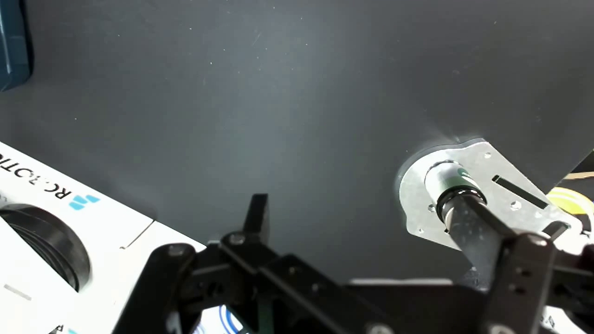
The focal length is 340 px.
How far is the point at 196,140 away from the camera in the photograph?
590 millimetres

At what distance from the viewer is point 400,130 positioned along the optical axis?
0.530 m

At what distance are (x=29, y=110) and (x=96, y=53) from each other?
0.190 m

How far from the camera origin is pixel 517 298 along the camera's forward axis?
81mm

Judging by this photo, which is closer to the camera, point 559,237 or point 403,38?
point 403,38

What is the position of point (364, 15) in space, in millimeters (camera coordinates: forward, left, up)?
(476, -91, 214)

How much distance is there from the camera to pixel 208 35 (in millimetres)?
514

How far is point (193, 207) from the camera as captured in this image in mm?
650

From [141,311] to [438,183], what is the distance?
0.461 metres

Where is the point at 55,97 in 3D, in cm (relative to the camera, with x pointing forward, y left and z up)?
(59.3, 42.3, 12.5)

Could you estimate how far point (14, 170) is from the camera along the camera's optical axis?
634 millimetres

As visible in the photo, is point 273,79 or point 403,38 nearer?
point 403,38

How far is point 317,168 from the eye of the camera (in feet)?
1.892

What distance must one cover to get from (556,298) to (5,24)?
0.712 metres

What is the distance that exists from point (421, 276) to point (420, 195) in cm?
18.9

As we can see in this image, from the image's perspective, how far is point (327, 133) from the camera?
0.550 m

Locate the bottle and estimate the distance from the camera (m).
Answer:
(447, 178), 0.472 m

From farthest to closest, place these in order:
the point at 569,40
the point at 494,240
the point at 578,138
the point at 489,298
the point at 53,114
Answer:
the point at 53,114, the point at 578,138, the point at 569,40, the point at 494,240, the point at 489,298
